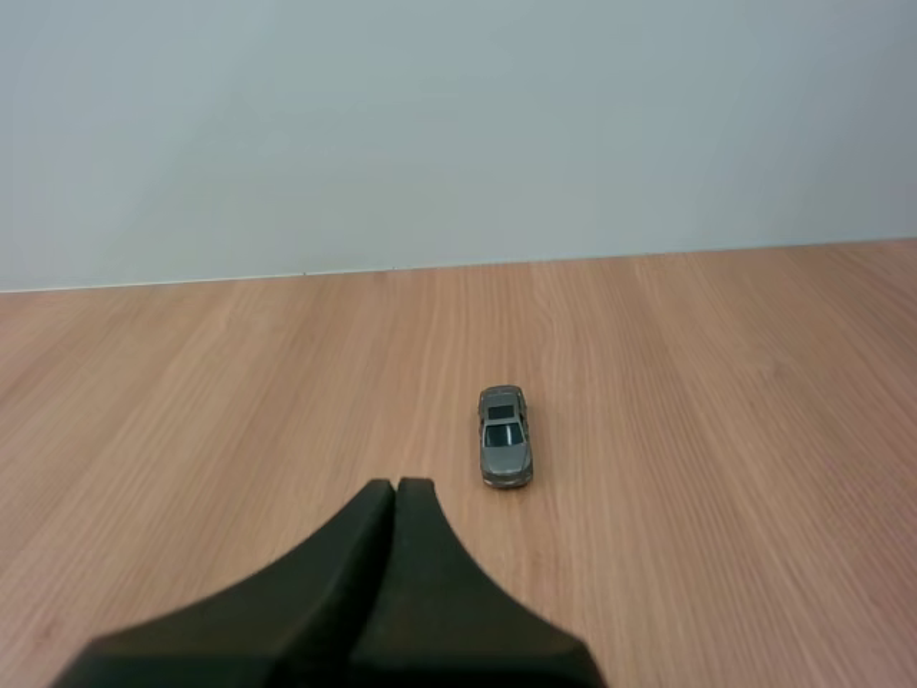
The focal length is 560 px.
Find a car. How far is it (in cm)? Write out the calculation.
Pixel: (507, 466)
Opposite edges: (479, 437), (529, 435)
Apparent span = √((529 - 479)² + (437 - 435)²) = 50 px
Real span ≈ 2.6 cm
Depth = focal length · real span / apparent span = 560 · 2.6 / 50 = 29.1 cm
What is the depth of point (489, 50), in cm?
38.9
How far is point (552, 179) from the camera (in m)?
0.44
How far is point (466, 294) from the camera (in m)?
0.44
